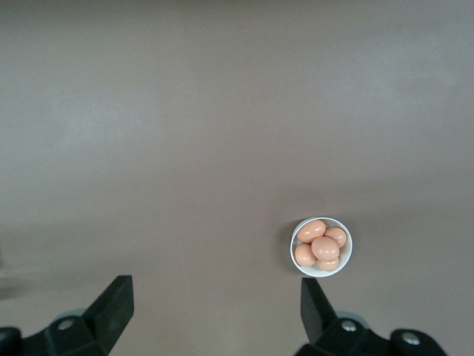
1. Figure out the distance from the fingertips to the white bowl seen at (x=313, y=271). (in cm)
43.6 cm
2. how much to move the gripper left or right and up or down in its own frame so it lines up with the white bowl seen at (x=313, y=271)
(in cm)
right: 15.9 cm, down: 16.2 cm
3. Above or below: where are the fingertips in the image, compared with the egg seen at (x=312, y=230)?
below
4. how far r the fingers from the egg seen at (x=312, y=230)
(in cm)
41.3 cm
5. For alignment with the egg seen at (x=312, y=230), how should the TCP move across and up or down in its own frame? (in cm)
right: 15.4 cm, down: 8.2 cm
